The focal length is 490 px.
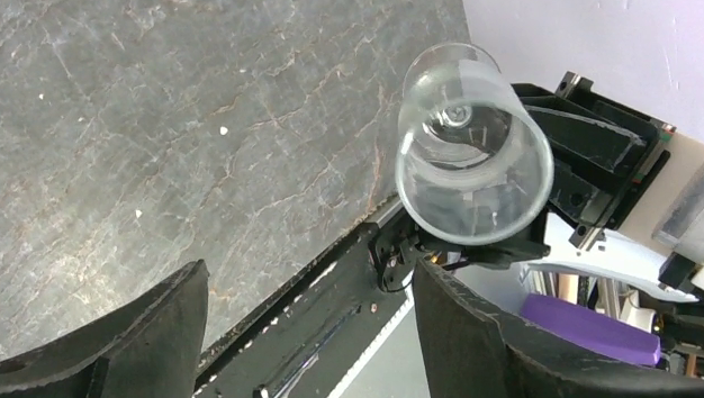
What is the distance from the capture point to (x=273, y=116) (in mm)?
432

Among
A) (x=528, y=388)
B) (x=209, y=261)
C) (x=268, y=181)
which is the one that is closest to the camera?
(x=528, y=388)

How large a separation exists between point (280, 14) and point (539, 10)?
437 mm

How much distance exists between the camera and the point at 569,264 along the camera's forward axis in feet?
1.750

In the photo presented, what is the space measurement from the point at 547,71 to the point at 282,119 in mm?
480

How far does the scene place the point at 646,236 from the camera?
25.7cm

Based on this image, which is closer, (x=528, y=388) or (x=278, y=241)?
(x=528, y=388)

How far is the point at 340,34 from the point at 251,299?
0.279m

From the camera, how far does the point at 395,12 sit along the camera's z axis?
0.574 m

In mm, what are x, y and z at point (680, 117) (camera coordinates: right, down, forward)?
(438, -109, 682)

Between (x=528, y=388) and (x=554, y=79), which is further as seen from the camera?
(x=554, y=79)

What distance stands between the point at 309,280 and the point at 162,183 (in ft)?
0.589

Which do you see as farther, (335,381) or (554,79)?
(554,79)

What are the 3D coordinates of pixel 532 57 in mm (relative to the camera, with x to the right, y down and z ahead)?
(267, -210, 748)

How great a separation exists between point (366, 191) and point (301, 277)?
0.127 metres

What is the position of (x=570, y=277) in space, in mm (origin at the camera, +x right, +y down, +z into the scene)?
(434, 156, 999)

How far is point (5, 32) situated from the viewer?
27.0cm

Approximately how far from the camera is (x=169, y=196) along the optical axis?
1.159ft

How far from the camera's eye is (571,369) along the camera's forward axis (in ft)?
0.230

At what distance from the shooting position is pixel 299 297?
45.8cm

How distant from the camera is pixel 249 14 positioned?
1.339 ft

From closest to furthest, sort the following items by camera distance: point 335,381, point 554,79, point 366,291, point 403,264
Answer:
point 335,381, point 366,291, point 403,264, point 554,79

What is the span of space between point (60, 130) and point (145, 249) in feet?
0.320
